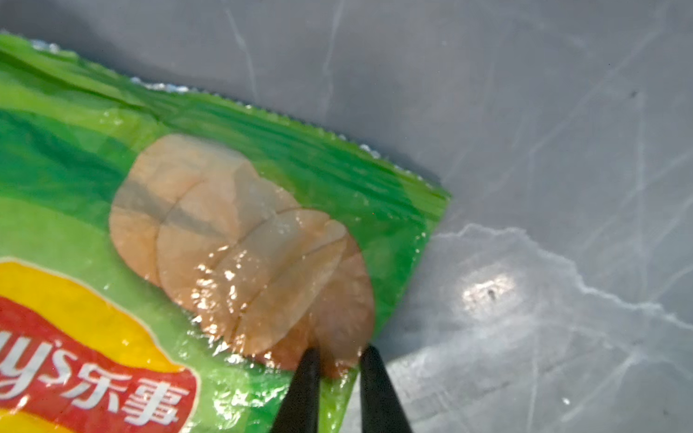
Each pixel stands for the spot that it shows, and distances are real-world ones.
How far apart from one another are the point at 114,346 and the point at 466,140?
10.8 cm

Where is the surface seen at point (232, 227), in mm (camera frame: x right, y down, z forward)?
(-29, 2, 79)

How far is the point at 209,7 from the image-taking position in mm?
72

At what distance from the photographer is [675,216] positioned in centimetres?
8.2

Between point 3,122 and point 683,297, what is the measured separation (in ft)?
0.583

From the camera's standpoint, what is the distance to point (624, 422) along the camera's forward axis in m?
0.103

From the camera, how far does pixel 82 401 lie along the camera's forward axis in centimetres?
9.4

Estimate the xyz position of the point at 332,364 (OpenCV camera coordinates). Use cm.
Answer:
(-0.4, 3.9, 9.4)

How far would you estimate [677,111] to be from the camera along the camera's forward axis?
0.243 feet

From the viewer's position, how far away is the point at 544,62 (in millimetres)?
72

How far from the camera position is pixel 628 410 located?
0.334 feet

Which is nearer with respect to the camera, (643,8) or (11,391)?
(643,8)

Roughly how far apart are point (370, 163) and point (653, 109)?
6.8 centimetres

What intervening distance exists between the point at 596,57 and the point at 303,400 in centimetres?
10.0

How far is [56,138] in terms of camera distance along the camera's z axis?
7.3 centimetres

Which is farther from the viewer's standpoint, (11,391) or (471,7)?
(11,391)

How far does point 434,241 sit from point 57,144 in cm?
9.8

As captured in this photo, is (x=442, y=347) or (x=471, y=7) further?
(x=442, y=347)

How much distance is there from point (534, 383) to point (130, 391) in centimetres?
11.8

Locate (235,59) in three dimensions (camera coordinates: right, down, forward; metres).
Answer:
(-0.028, -0.037, 0.075)

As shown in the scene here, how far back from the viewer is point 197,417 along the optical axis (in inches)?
3.83
